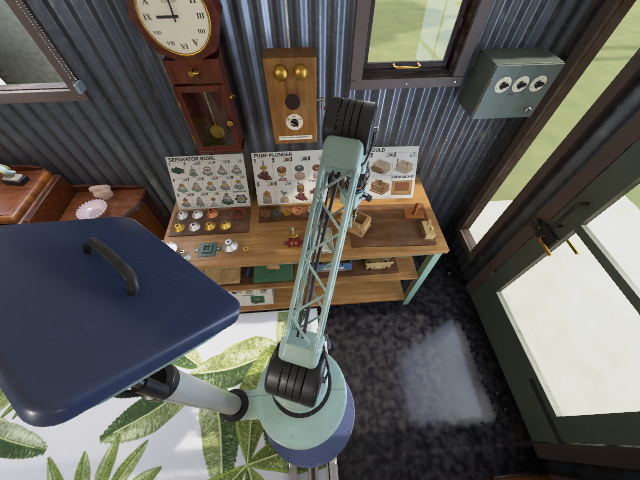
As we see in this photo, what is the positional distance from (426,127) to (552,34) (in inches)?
24.02

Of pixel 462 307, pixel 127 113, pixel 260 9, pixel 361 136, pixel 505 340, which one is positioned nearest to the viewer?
pixel 361 136

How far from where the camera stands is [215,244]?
145.7 cm

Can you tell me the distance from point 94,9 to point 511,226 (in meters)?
2.27

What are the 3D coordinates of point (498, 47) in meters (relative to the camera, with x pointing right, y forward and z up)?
(0.813, 1.232, 0.877)

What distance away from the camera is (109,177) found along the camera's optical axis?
1.65 m

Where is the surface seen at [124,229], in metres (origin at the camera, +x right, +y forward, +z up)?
(-0.258, 0.357, 0.014)

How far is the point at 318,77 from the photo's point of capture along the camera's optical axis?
1.27 metres

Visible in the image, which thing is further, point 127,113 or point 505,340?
point 505,340

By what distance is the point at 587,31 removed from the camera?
1.14 metres

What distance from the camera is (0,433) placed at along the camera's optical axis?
63.52 inches

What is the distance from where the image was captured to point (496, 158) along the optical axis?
173.6 centimetres

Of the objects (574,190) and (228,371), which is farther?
(228,371)

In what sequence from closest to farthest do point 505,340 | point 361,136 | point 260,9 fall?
point 361,136
point 260,9
point 505,340

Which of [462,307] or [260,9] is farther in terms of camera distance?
[462,307]

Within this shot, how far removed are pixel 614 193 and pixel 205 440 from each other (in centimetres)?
236.0

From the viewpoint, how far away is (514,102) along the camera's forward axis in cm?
126.5

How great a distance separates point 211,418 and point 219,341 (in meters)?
0.46

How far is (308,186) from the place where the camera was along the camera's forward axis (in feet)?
5.24

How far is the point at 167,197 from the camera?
183.7 centimetres

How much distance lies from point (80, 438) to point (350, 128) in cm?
228.3

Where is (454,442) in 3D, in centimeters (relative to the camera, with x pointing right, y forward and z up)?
(79.1, 159.1, -119.0)

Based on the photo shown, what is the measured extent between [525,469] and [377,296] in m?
1.24
